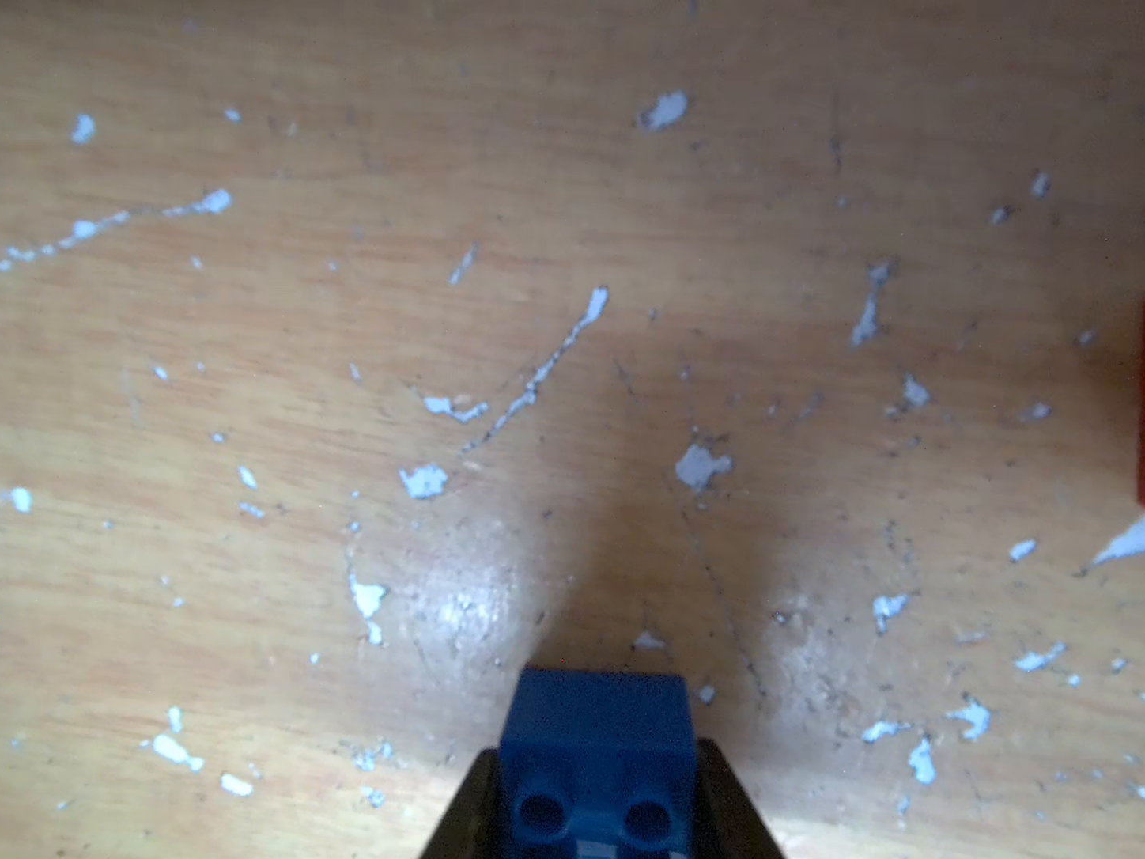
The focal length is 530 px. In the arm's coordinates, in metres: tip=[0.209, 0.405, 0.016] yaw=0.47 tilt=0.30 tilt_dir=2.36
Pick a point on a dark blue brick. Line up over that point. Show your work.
Dark blue brick: pixel (598, 788)
Spot straight below the gripper: (584, 775)
Gap right in the picture ≈ 0.004 m
Gap up in the picture ≈ 0.007 m (measured parallel to the ground, though from here the point appears below the landing spot)
Picture right, in the arm's axes = (cos(yaw), sin(yaw)) = (cos(0.47), sin(0.47)) = (0.892, 0.453)
Picture up, in the arm's axes = (-sin(yaw), cos(yaw)) = (-0.453, 0.892)
Move = gap right * picture right + gap up * picture up = 0.004 * (0.892, 0.453) + 0.007 * (-0.453, 0.892) = (0.000, 0.008) m
New position = tip + move = (0.209, 0.405) + (0.000, 0.008) = (0.209, 0.413) m
Length of the move = sqrt(0.000^2 + 0.008^2) = 0.008 m
Lined up already (within 0.02 m)? 0.008 < 0.02, so yes
